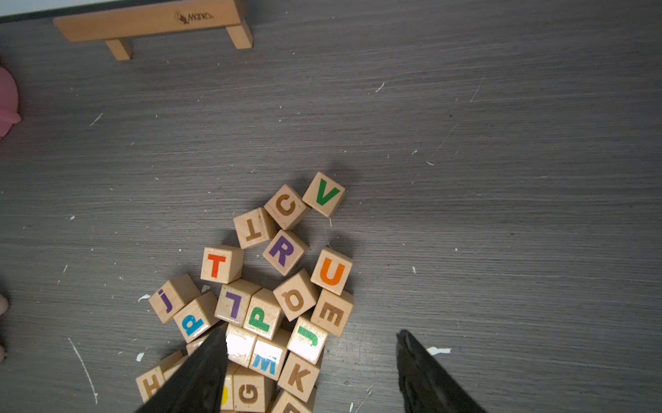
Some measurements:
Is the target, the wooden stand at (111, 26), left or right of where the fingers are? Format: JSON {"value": "left"}
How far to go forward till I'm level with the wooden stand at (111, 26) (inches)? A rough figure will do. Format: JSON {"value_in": 8}
